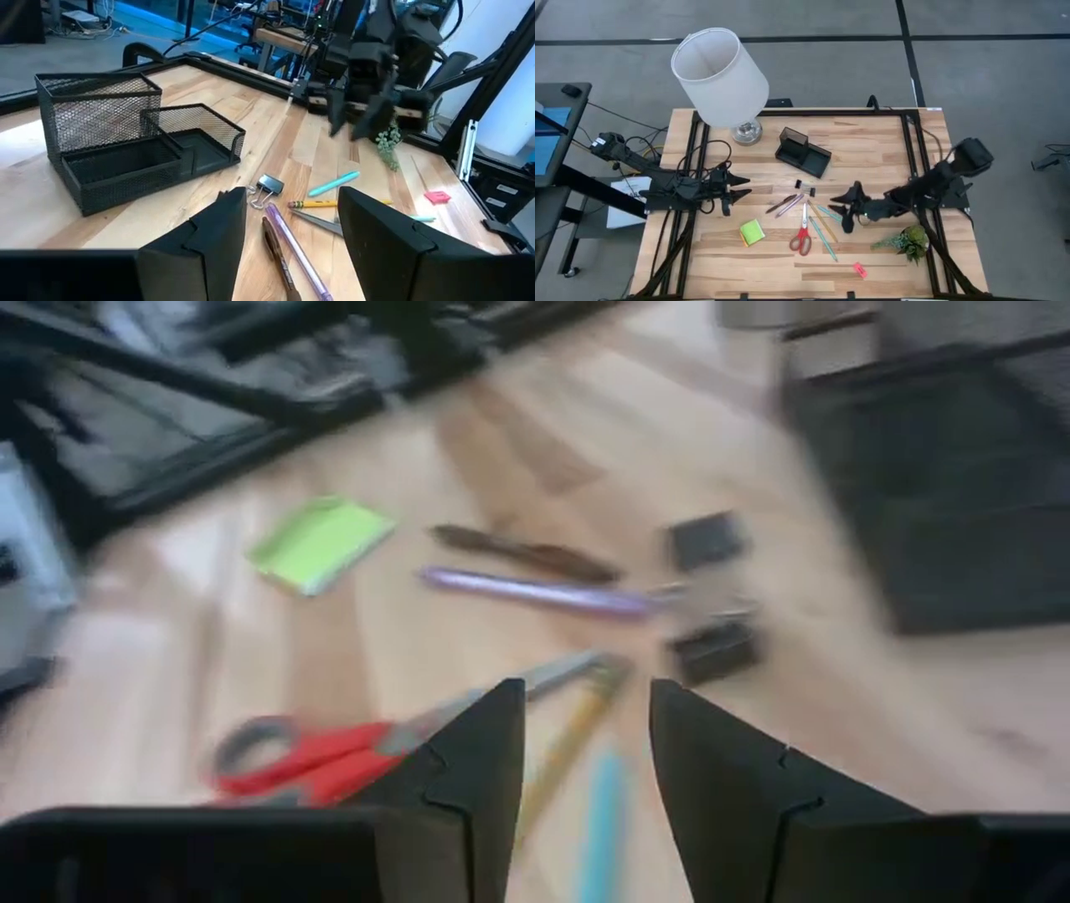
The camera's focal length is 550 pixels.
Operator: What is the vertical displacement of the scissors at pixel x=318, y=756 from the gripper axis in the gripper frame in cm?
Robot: down by 8.5 centimeters
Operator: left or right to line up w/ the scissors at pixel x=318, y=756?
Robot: left
